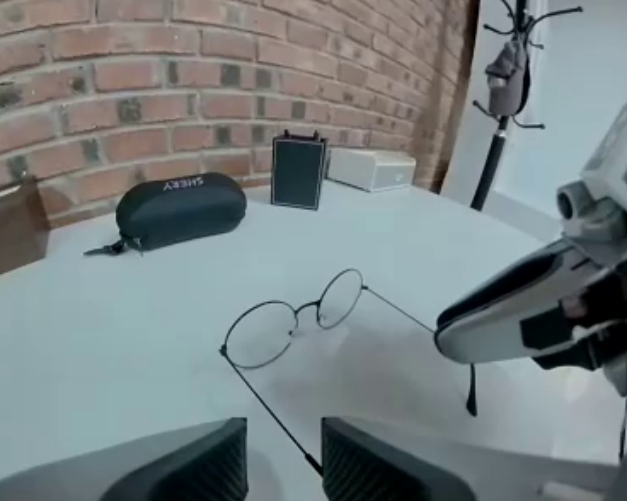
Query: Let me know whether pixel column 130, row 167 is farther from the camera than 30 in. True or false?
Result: false
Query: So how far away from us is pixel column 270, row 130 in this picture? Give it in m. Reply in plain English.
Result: Pixel column 270, row 130 lies at roughly 0.565 m from the camera.
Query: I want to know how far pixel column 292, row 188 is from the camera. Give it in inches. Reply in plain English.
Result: The distance between the lens and pixel column 292, row 188 is 17.7 in.
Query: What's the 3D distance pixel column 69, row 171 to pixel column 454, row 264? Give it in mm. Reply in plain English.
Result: Measured point to point, pixel column 69, row 171 and pixel column 454, row 264 are 613 mm apart.
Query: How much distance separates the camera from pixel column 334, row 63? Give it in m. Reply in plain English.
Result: The estimated depth of pixel column 334, row 63 from the camera is 0.607 m.
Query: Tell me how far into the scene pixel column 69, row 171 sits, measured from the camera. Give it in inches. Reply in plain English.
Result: Looking through the camera, pixel column 69, row 171 is about 12.2 in away.
